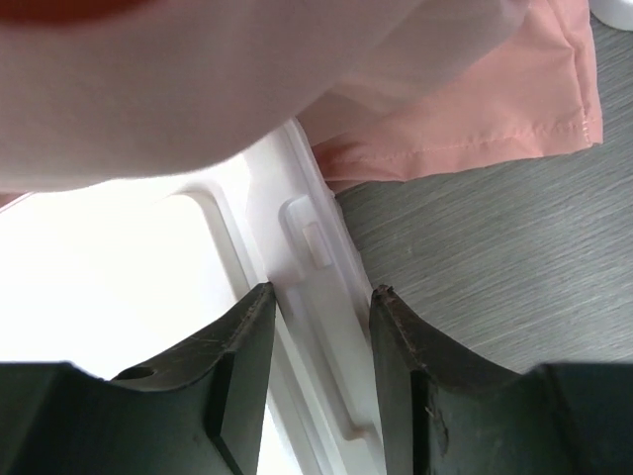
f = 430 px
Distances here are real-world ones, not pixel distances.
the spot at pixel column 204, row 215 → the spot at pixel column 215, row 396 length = 9 centimeters
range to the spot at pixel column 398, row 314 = 11 centimeters
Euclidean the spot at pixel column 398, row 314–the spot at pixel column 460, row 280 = 18 centimeters
